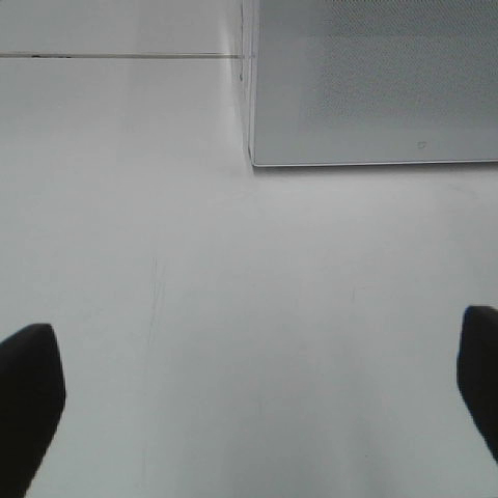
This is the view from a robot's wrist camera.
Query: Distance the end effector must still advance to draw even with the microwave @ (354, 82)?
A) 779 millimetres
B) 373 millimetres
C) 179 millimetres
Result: B)
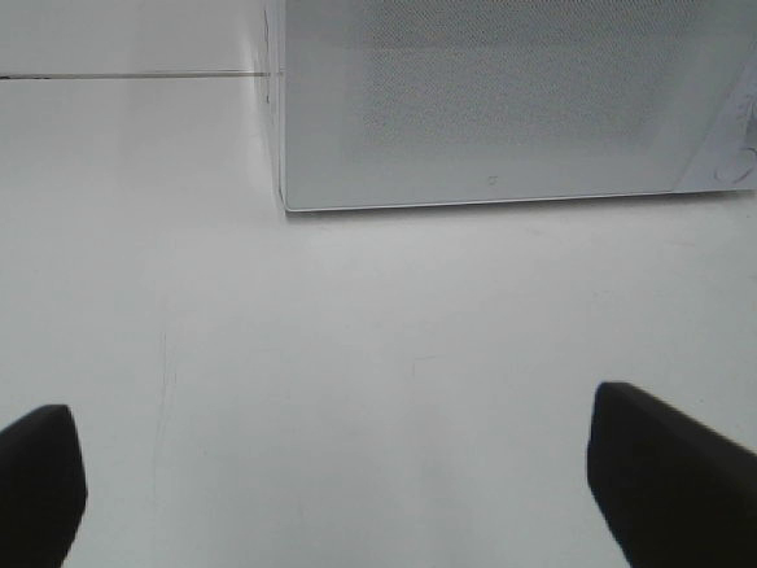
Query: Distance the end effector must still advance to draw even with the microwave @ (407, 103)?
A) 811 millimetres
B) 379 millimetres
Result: B)
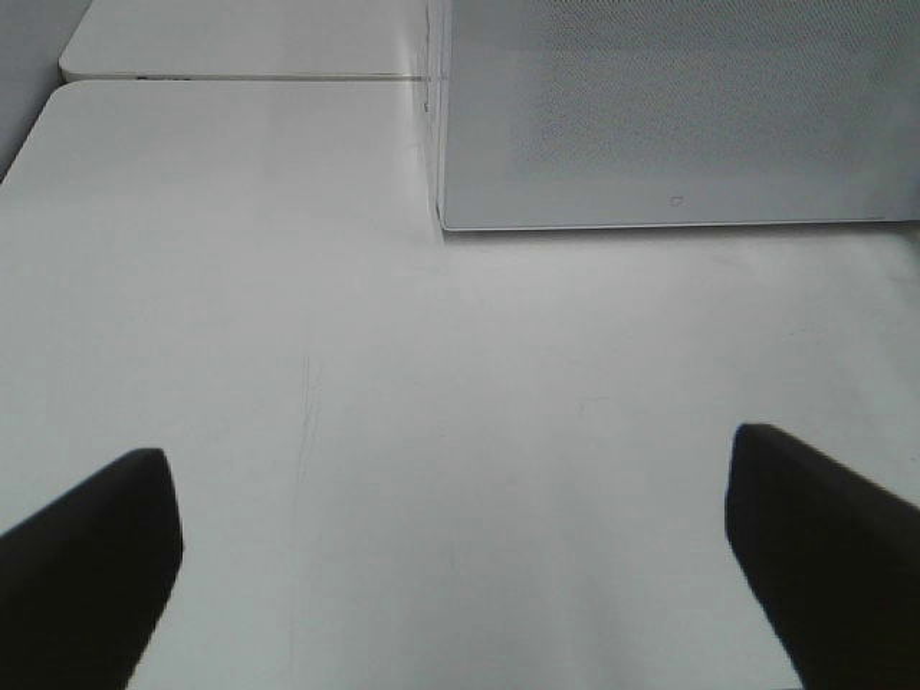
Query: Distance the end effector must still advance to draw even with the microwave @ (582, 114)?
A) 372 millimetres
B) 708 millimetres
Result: A)
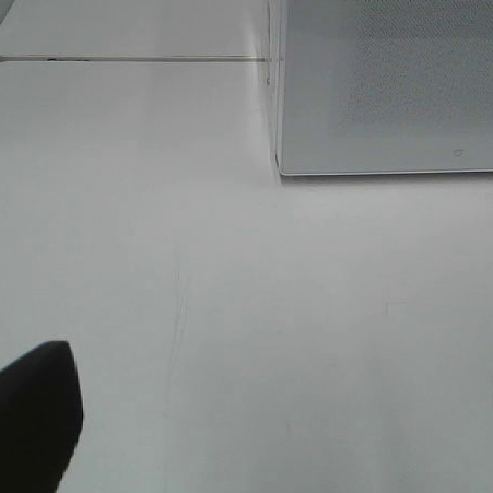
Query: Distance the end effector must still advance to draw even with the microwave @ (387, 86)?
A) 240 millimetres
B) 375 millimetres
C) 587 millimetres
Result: B)
